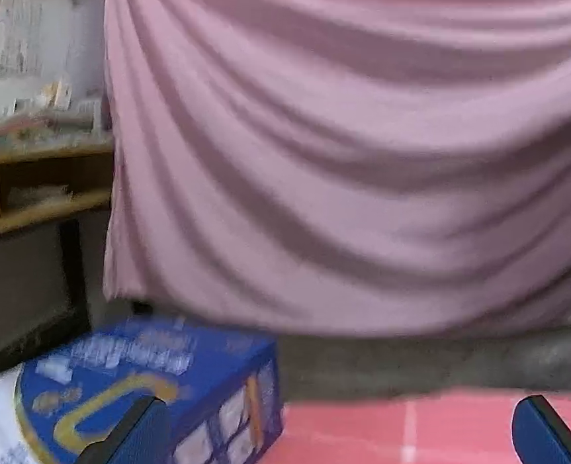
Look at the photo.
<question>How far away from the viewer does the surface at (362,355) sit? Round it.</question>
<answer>The surface at (362,355) appears at a camera distance of 111cm.</answer>
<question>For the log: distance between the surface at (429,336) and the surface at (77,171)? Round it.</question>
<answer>Measured in 3D, the distance from the surface at (429,336) to the surface at (77,171) is 101cm.</answer>
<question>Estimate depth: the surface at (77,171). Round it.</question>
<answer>In camera coordinates, the surface at (77,171) has a depth of 98cm.</answer>
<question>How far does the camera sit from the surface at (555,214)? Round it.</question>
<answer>Relative to the camera, the surface at (555,214) sits at a depth of 86cm.</answer>
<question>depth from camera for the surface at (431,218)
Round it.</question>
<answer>The depth of the surface at (431,218) is 92cm.</answer>
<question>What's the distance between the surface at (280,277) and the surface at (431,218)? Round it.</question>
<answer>The actual distance between the surface at (280,277) and the surface at (431,218) is close to 40cm.</answer>
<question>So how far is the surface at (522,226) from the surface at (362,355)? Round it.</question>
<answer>The straight-line distance between the surface at (522,226) and the surface at (362,355) is 57cm.</answer>
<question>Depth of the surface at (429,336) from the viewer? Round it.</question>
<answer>From the look of it, the surface at (429,336) is 95cm from the camera.</answer>
